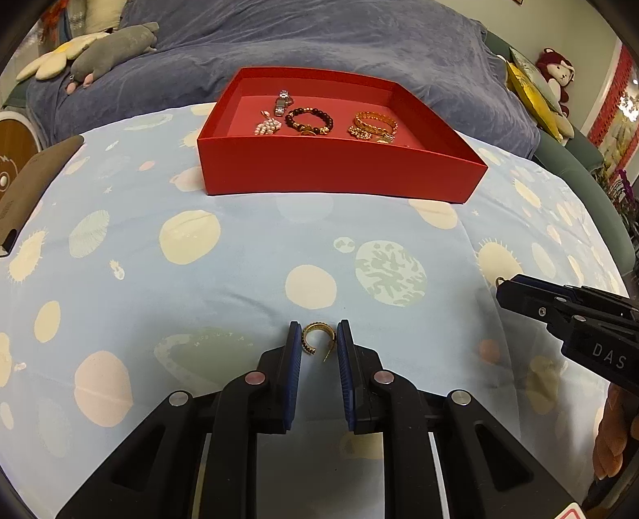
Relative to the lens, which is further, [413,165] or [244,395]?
[413,165]

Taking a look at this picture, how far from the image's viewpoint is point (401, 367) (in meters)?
0.124

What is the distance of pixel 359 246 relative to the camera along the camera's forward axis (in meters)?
0.168

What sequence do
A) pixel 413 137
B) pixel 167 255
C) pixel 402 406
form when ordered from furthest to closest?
1. pixel 413 137
2. pixel 167 255
3. pixel 402 406

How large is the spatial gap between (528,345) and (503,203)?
0.598 ft

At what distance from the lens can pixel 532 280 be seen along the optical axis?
130 mm

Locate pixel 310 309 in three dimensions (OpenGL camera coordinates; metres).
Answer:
(-0.005, -0.028, -0.137)

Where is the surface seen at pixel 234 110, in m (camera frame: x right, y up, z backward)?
(-0.105, 0.186, -0.261)

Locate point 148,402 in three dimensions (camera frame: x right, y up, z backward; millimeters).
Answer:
(-88, -72, -91)

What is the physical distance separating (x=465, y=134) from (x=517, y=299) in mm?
912

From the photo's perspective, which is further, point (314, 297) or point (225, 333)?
point (314, 297)

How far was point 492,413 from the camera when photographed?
10.9 centimetres

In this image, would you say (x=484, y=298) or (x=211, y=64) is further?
(x=211, y=64)

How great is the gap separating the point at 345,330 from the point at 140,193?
0.640ft

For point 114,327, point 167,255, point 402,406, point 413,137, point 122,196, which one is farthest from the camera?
point 413,137

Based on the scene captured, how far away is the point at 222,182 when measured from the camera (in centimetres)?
16.9

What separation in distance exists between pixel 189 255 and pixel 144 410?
0.320ft

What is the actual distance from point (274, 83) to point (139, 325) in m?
0.348

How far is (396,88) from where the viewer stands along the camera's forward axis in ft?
1.032

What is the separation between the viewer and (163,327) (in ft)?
0.381

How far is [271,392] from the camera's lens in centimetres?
7.0

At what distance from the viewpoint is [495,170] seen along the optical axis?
30.3 cm

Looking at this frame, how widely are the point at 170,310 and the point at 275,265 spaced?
0.068 meters
